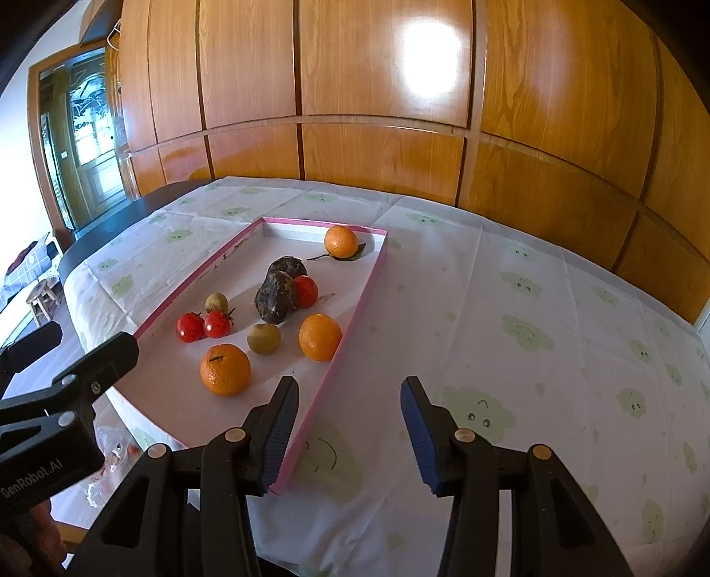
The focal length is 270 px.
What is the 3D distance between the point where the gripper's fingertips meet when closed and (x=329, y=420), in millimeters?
71

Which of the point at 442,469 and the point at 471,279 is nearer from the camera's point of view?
the point at 442,469

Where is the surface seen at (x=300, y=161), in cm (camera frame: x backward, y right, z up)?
(-58.8, -12.0, 36.3)

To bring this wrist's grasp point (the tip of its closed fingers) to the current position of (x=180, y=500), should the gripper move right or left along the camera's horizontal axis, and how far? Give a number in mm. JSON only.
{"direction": "left", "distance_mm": 51}

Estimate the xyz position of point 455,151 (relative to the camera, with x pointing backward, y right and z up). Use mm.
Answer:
(-423, 200, 298)

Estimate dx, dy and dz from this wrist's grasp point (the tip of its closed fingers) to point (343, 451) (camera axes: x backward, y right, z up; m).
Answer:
(-0.038, -0.005, -0.058)

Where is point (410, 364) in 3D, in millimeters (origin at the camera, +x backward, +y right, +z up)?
(-221, 51, -45)

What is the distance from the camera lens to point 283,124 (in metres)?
0.536

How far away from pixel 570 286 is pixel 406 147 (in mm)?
391

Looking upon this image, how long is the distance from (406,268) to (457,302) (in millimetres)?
76

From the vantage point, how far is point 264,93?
0.490m

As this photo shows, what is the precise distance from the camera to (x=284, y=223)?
0.359 metres

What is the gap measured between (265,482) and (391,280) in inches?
10.41

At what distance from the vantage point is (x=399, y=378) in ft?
0.694

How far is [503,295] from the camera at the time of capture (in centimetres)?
29.2

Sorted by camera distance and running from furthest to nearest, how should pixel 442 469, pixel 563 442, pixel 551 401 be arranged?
pixel 551 401 → pixel 563 442 → pixel 442 469

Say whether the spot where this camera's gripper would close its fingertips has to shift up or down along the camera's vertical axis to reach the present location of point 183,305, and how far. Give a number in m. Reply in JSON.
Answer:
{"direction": "up", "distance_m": 0.042}

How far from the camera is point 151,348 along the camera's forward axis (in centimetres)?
21.9

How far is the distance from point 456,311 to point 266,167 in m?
0.630

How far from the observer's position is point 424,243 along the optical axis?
0.368 m

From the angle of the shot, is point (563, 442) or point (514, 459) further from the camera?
point (563, 442)

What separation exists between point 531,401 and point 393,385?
0.417ft

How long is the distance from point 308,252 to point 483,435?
0.282m

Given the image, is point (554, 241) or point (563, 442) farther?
point (554, 241)

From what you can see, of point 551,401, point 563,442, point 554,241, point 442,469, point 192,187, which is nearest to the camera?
point 442,469

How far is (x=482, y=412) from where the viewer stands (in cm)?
18.7

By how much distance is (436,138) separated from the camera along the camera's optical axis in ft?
1.389
